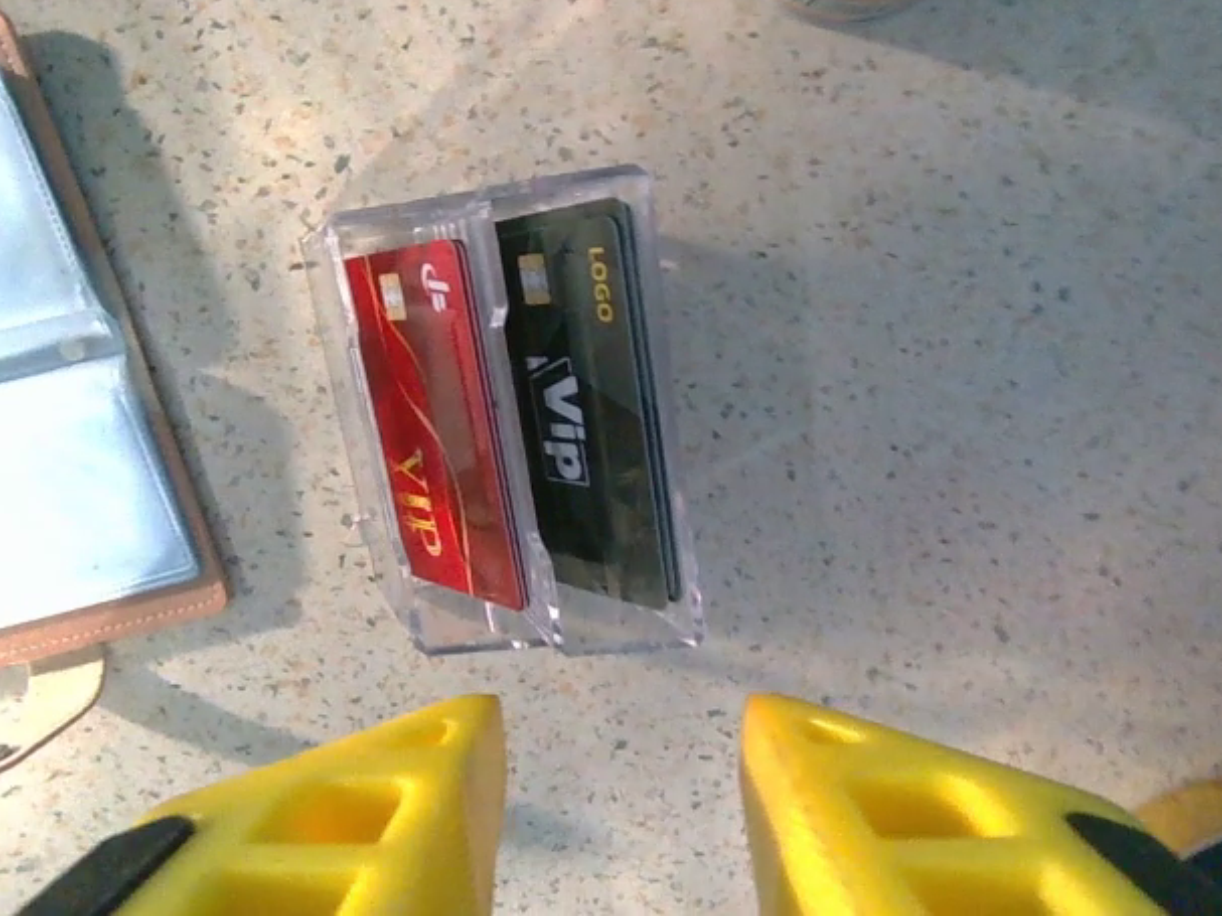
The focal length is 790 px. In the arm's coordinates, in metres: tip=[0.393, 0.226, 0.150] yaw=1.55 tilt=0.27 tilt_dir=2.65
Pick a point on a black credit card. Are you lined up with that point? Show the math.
Black credit card: pixel (574, 331)
Spot straight below the gripper: (572, 511)
Offset right in the image: about 0.001 m
Offset up in the image: about 0.040 m
Image right, in the arm's axes = (cos(yaw), sin(yaw)) = (cos(1.55), sin(1.55)) = (0.021, 1.000)
Image up, in the arm's axes = (-sin(yaw), cos(yaw)) = (-1.000, 0.021)
Move = offset right * image right + offset up * image up = 0.001 * (0.021, 1.000) + 0.040 * (-1.000, 0.021) = (-0.040, 0.002) m
Goal = tip + move = (0.393, 0.226) + (-0.040, 0.002) = (0.353, 0.228) m
Distance to move = sqrt((-0.040)^2 + 0.002^2) = 0.040 m
Lined up (within 0.02 m)? 0.040 >= 0.02, so no
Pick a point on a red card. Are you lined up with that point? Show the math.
Red card: pixel (417, 333)
Spot straight below the gripper: (572, 511)
Offset right in the image: about -0.034 m
Offset up in the image: about 0.039 m
Image right, in the arm's axes = (cos(yaw), sin(yaw)) = (cos(1.55), sin(1.55)) = (0.021, 1.000)
Image up, in the arm's axes = (-sin(yaw), cos(yaw)) = (-1.000, 0.021)
Move = offset right * image right + offset up * image up = -0.034 * (0.021, 1.000) + 0.039 * (-1.000, 0.021) = (-0.040, -0.033) m
Goal = tip + move = (0.393, 0.226) + (-0.040, -0.033) = (0.353, 0.193) m
Distance to move = sqrt((-0.040)^2 + (-0.033)^2) = 0.052 m
Lined up (within 0.02 m)? 0.052 >= 0.02, so no
